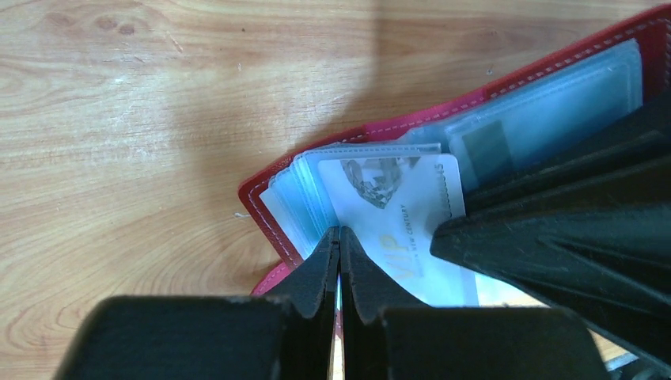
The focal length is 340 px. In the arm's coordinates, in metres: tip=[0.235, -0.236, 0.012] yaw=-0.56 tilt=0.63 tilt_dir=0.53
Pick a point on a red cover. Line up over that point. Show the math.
Red cover: pixel (646, 28)
Where the gripper would land: (332, 226)
Error right in the image ≈ 0.074 m
Error up in the image ≈ 0.081 m
Image right, in the arm's axes = (cos(yaw), sin(yaw)) = (cos(-0.56), sin(-0.56)) = (0.847, -0.531)
Image up, in the arm's axes = (-sin(yaw), cos(yaw)) = (0.531, 0.847)
Move = error right × image right + error up × image up = 0.074 × (0.847, -0.531) + 0.081 × (0.531, 0.847) = (0.106, 0.029) m
New position = tip + move = (0.235, -0.236) + (0.106, 0.029) = (0.341, -0.207) m
Distance to move = √(0.106² + 0.029²) = 0.110 m
Lined up before moving (within 0.02 m)? 0.110 ≥ 0.02, so no
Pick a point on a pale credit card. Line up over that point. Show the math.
Pale credit card: pixel (395, 194)
Where the gripper would land: (332, 226)
Error right in the image ≈ 0.015 m
Error up in the image ≈ 0.023 m
Image right, in the arm's axes = (cos(yaw), sin(yaw)) = (cos(-0.56), sin(-0.56)) = (0.847, -0.531)
Image up, in the arm's axes = (-sin(yaw), cos(yaw)) = (0.531, 0.847)
Move = error right × image right + error up × image up = 0.015 × (0.847, -0.531) + 0.023 × (0.531, 0.847) = (0.025, 0.012) m
New position = tip + move = (0.235, -0.236) + (0.025, 0.012) = (0.260, -0.224) m
Distance to move = √(0.025² + 0.012²) = 0.028 m
Lined up before moving (within 0.02 m)? 0.028 ≥ 0.02, so no
